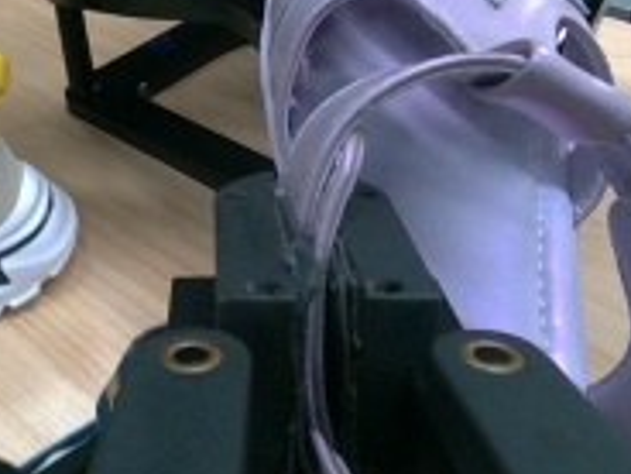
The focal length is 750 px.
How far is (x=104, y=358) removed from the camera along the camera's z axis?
1.027 ft

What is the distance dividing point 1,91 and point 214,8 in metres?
0.102

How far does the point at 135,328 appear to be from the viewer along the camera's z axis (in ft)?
1.069

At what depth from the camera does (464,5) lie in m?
0.118

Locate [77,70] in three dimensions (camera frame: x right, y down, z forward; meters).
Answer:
(-0.143, -0.100, 0.428)

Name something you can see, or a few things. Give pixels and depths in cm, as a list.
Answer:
- desk (73, 348): 31.6 cm

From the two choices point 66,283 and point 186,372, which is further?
point 66,283

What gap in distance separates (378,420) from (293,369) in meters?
0.011

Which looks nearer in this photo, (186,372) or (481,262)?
(186,372)

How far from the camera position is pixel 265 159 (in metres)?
0.397

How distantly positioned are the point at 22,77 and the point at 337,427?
45.2 centimetres

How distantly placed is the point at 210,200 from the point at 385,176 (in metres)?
0.261

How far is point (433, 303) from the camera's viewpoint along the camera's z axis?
7.9 cm

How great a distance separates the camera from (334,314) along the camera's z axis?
87 millimetres

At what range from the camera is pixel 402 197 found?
0.135 meters

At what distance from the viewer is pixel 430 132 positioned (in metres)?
0.136

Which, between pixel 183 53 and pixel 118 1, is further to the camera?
pixel 183 53

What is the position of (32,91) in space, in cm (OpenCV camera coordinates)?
(-18.4, -9.4, 46.1)
